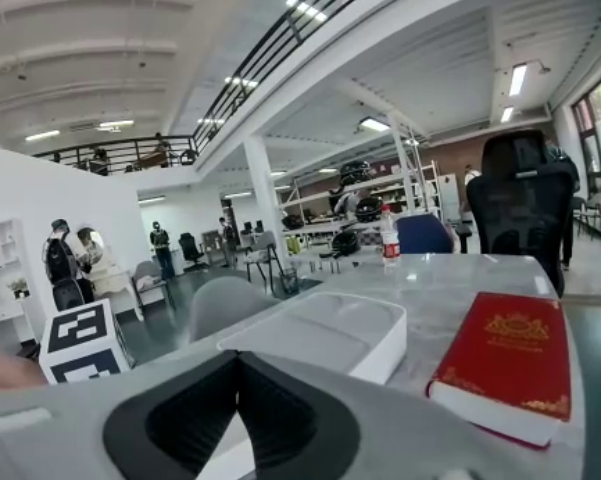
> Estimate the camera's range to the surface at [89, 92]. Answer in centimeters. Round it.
339 cm
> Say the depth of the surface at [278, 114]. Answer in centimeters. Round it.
272 cm
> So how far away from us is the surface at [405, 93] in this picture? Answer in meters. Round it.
3.23 m
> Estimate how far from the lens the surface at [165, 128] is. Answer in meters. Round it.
5.99 m
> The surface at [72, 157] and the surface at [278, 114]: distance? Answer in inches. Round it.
201 in
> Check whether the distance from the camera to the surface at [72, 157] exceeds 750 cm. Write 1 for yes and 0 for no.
0
